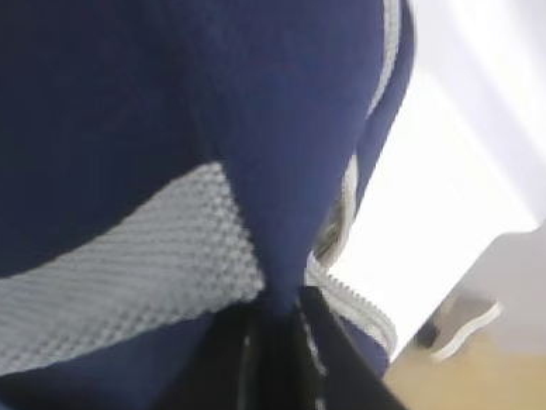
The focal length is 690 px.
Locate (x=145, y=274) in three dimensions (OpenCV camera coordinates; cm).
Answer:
(-1.9, 1.0, 10.6)

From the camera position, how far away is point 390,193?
439 millimetres

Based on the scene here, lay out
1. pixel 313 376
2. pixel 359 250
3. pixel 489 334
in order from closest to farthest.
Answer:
pixel 313 376, pixel 359 250, pixel 489 334

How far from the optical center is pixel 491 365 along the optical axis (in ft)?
5.23

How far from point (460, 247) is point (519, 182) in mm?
93

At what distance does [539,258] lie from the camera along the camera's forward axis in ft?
4.29

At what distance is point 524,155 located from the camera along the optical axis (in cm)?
54.0

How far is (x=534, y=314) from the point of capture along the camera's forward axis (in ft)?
4.71

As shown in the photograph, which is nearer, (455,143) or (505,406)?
(455,143)

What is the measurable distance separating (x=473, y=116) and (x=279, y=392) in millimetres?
441

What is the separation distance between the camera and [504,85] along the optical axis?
0.54 meters

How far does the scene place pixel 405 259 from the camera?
1.449 feet

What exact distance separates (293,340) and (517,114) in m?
0.49

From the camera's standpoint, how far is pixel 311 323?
10.2 centimetres

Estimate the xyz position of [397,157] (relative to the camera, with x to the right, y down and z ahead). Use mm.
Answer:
(81, -31, 448)

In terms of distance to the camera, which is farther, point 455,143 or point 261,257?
point 455,143

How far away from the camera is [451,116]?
0.49m

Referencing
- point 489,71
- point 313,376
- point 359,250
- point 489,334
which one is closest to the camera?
point 313,376

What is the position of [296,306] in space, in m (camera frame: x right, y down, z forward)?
(0.004, 0.015, 0.107)

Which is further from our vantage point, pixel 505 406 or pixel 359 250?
pixel 505 406

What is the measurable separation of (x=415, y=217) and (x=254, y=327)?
0.36m

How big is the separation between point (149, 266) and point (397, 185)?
353 mm

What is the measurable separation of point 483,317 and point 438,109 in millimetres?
1060
